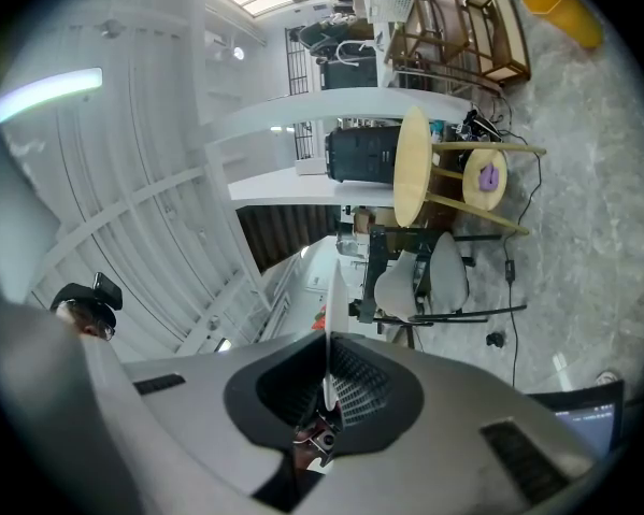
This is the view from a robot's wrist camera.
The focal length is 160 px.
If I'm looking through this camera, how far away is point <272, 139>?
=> 5218 mm
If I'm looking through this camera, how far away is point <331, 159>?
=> 1469 mm
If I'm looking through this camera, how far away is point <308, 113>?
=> 994 mm
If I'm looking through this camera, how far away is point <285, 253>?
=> 3202 mm
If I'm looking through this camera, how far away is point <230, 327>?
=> 2377 mm
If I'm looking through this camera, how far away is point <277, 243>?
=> 3002 mm
